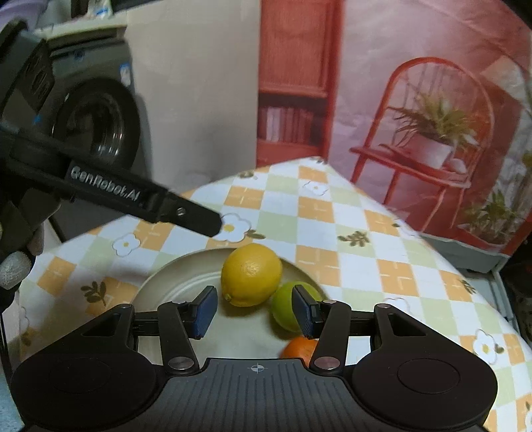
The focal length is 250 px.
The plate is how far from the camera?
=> 24.2 centimeters
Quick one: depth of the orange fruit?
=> 18.4 centimeters
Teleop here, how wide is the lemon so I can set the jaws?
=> 5.4 centimeters
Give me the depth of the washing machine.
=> 85.3 centimeters
